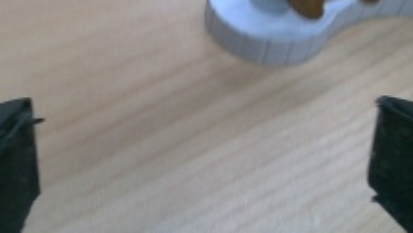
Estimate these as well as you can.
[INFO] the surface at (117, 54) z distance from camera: 18.2 centimetres
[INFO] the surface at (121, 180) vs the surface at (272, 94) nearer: the surface at (121, 180)
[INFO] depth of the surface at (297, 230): 14.7 centimetres
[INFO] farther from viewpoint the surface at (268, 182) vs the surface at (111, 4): the surface at (111, 4)
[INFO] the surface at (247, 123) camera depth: 16.9 centimetres
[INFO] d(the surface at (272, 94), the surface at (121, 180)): 7.3 centimetres
